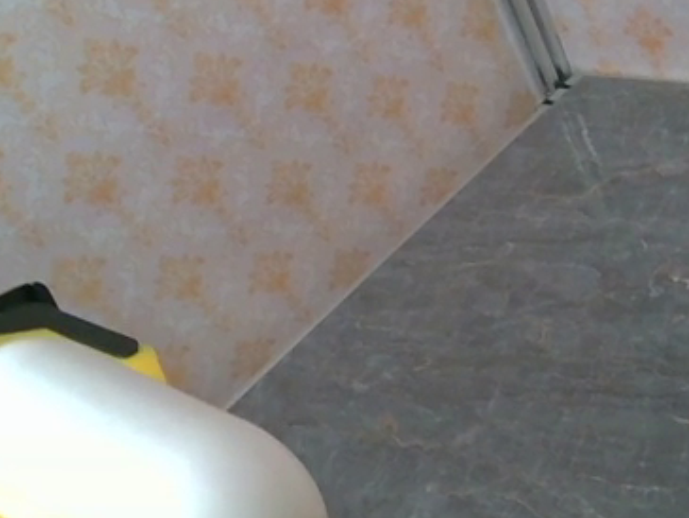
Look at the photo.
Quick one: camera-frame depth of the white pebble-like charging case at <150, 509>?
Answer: approximately 9 centimeters
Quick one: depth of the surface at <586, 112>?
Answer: approximately 75 centimeters
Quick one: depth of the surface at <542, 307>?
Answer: approximately 57 centimeters
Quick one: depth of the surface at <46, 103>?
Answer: approximately 64 centimeters
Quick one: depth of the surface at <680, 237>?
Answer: approximately 54 centimeters
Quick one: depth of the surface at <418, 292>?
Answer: approximately 67 centimeters
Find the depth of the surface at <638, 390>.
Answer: approximately 46 centimeters
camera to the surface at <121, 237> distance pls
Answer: approximately 70 centimeters
